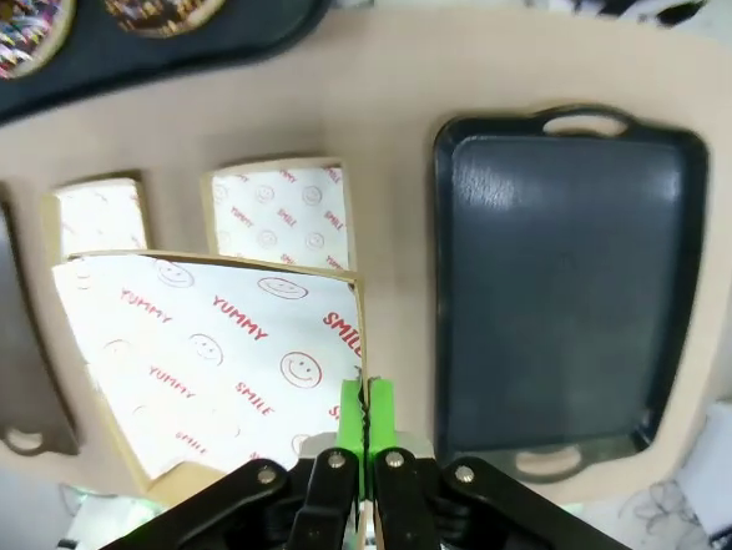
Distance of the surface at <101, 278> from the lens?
Depth: 16.7 centimetres.
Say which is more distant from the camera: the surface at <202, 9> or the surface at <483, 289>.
It would be the surface at <483, 289>.
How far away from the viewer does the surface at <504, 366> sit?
Depth: 45.3 centimetres.
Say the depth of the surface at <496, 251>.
I'd say 41.2 centimetres.
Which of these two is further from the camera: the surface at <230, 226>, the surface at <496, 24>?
The more distant is the surface at <230, 226>.
